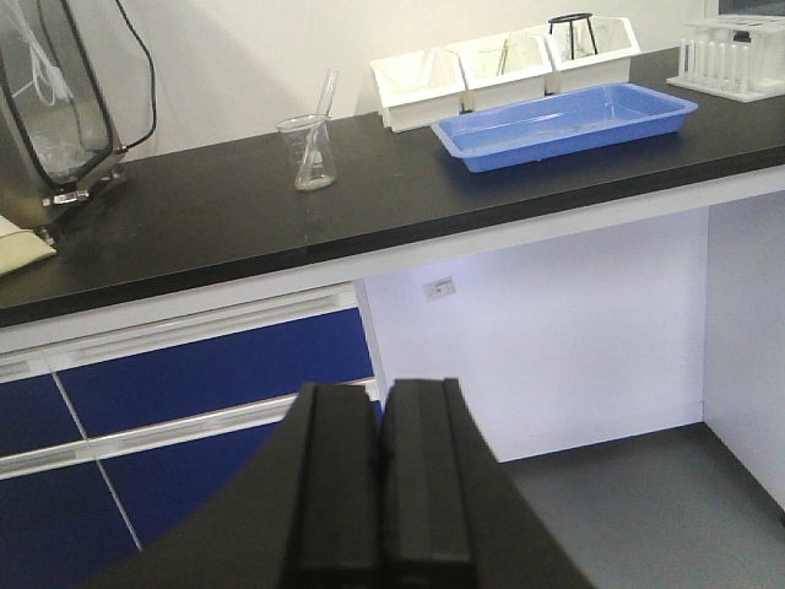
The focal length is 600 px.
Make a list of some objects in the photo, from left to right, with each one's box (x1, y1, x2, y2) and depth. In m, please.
- blue drawer cabinet: [0, 374, 80, 456], 0.787 m
- blue drawer cabinet: [0, 463, 136, 589], 0.858 m
- blue drawer cabinet: [59, 308, 373, 437], 0.785 m
- clear glass beaker: [276, 114, 337, 191], 0.886 m
- white plastic bin: [370, 48, 465, 131], 1.299 m
- blue plastic tray: [432, 83, 698, 172], 0.992 m
- white plastic bin: [446, 31, 553, 110], 1.191 m
- white plastic bin: [525, 16, 640, 93], 1.151 m
- white plastic bin: [667, 15, 785, 102], 0.899 m

